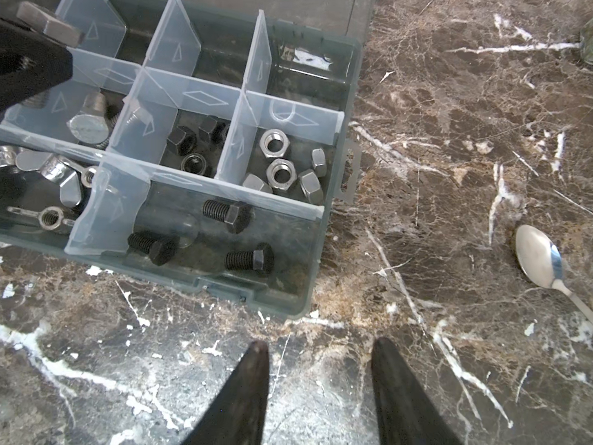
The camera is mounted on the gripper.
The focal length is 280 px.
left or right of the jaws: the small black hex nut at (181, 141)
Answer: left
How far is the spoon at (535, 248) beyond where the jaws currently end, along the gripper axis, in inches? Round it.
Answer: 5 in
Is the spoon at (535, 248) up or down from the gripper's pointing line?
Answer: down
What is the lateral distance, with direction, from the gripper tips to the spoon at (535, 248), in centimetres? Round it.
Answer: 17 cm to the right
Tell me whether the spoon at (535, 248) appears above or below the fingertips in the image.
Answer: above
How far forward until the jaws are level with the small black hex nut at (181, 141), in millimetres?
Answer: 155 mm
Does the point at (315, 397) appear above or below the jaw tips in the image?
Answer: below
